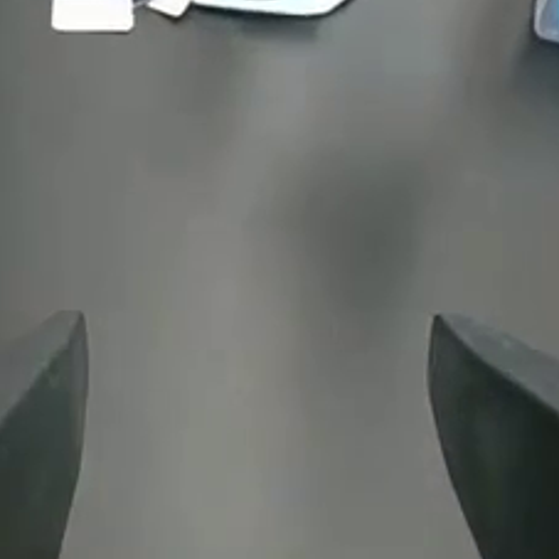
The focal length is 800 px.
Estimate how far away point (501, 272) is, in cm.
41.5
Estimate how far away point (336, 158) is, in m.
0.456
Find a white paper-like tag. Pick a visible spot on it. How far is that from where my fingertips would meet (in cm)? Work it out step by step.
Where the fingertips would meet: pixel (265, 341), depth: about 10.9 cm
White paper-like tag: pixel (84, 13), depth: about 51.6 cm
Ahead = object depth - fingertip depth = 51.6 - 10.9 = 40.7 cm
Right of the fingertips: about -7.8 cm
Down from the fingertips: about -14.4 cm
Straight-line distance = sqrt(ahead^2 + right^2 + down^2) = sqrt(40.7^2 + (-7.8)^2 + (-14.4)^2) = 43.9 cm
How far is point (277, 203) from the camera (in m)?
0.431
